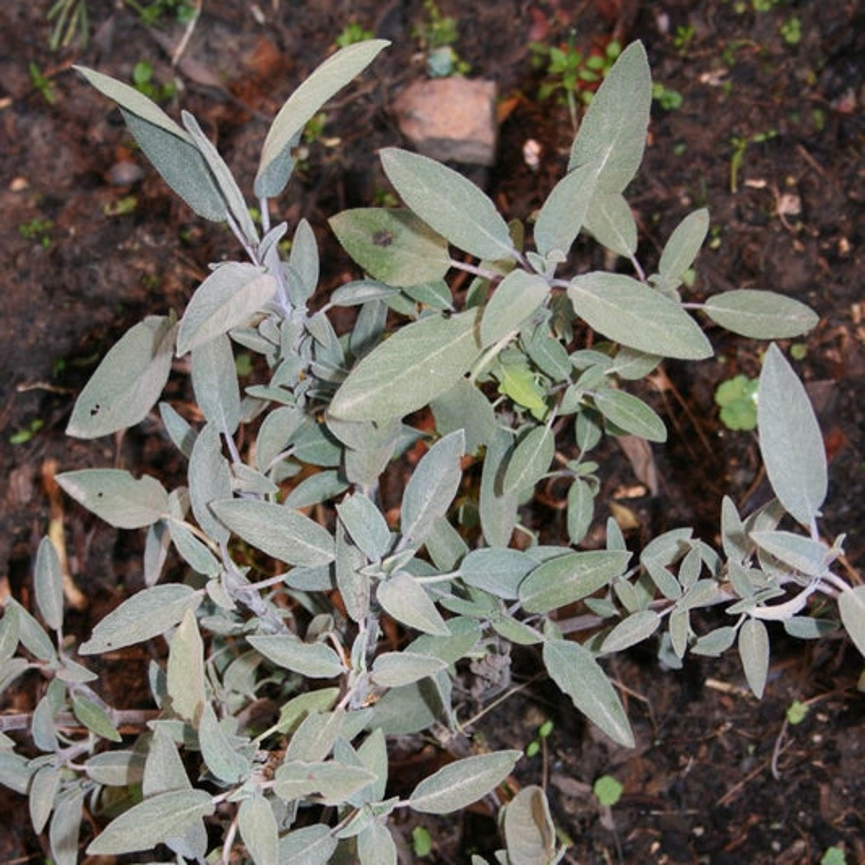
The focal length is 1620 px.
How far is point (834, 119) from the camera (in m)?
0.684
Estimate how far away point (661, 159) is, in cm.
69.1
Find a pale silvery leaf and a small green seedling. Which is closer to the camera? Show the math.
Pale silvery leaf: at (791, 440), depth ≈ 44.7 cm
Small green seedling: at (737, 401), depth ≈ 64.4 cm
Depths: 44.7 < 64.4
Closer to the camera: pale silvery leaf
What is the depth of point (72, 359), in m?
0.687
